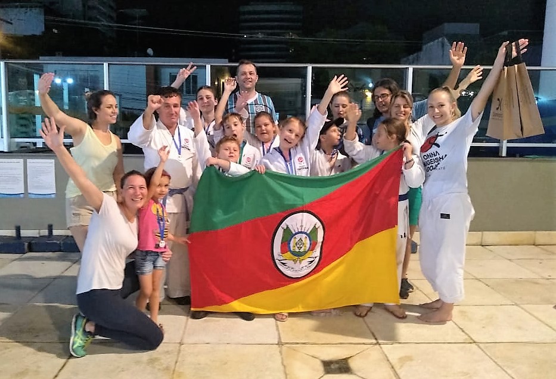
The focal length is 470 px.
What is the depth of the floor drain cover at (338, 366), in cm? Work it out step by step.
Endpoints: (323, 368), (350, 365)
True size ≈ 18.3 cm
Size in the image = √((350 − 323)² + (368 − 365)²) = 27 px
Distance from the camera = focal length × true size / size in the image = 470 × 18.3 / 27 = 318.6 cm
